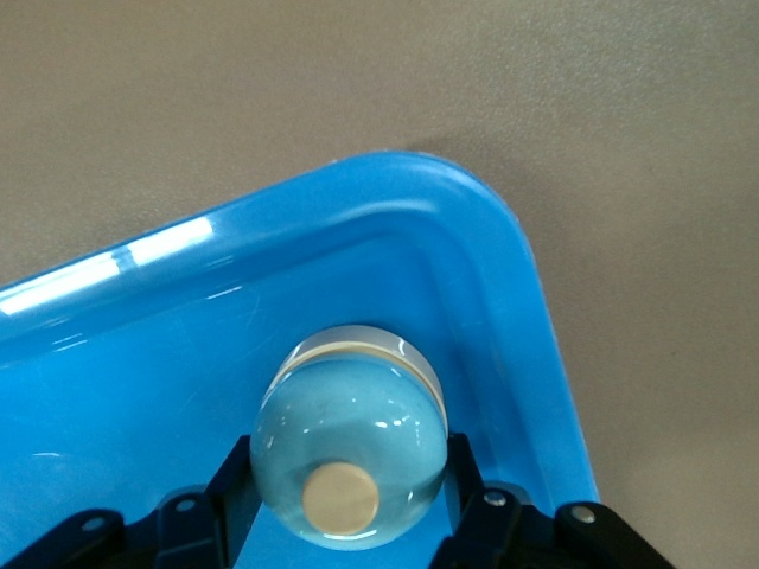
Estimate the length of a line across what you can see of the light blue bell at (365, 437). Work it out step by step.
Actual span ≈ 5.6 cm
Endpoints: (252, 437), (447, 437)
Span in pixels = 447 - 252 = 195 px
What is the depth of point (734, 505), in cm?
16.2
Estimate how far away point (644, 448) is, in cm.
15.9
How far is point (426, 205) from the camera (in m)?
0.110
